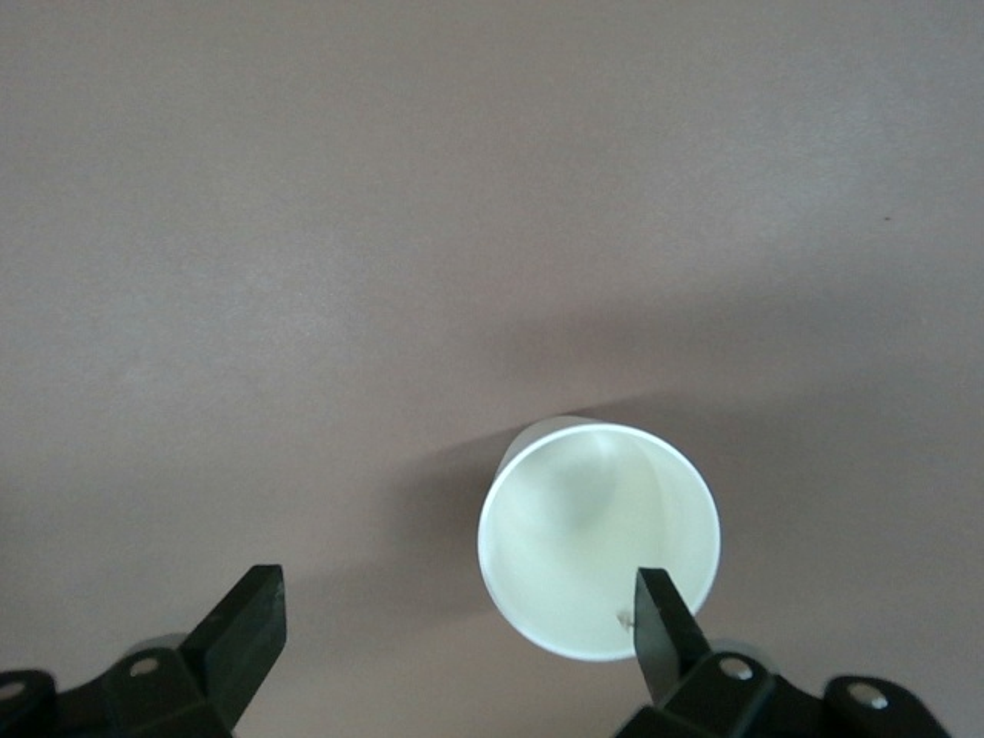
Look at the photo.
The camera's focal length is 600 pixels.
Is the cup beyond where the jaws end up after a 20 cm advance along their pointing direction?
No.
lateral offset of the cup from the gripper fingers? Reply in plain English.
Measured sideways from the fingers, the position of the cup is 5.3 cm right.
